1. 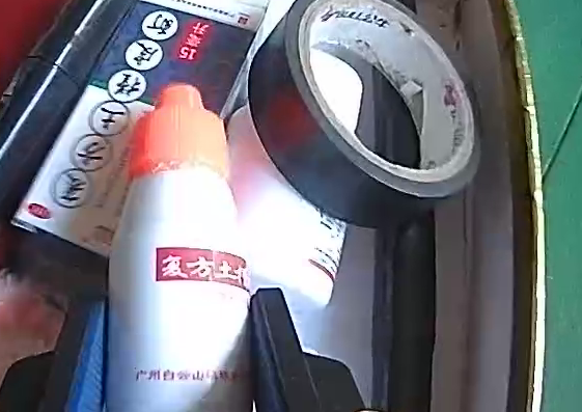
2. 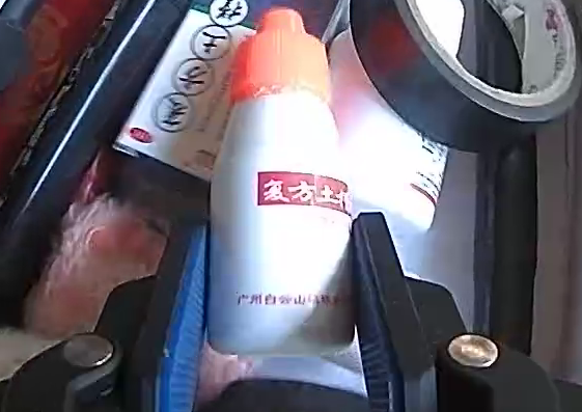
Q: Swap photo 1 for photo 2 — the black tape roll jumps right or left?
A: Right.
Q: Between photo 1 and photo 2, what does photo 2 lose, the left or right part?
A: Right.
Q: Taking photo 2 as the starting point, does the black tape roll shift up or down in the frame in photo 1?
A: Down.
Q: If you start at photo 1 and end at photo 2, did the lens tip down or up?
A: Down.
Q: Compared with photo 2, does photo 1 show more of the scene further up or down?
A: Up.
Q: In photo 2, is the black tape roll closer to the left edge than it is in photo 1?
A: No.
